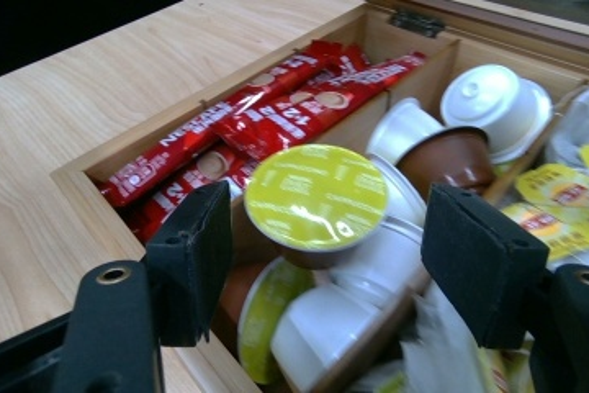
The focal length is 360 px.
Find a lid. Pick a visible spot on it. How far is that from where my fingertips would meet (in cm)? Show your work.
Where the fingertips would meet: at (326, 217), depth ≈ 11.2 cm
Lid: at (318, 194), depth ≈ 12.9 cm
Forward = object depth - fingertip depth = 12.9 - 11.2 = 1.7 cm
Right of the fingertips ≈ -0.2 cm
Down from the fingertips ≈ -0.7 cm
Straight-line distance = sqrt(forward^2 + right^2 + down^2) = sqrt(1.7^2 + (-0.2)^2 + (-0.7)^2) = 1.8 cm
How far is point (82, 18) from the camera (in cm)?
53.7
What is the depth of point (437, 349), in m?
0.100
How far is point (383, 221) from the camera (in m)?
0.147
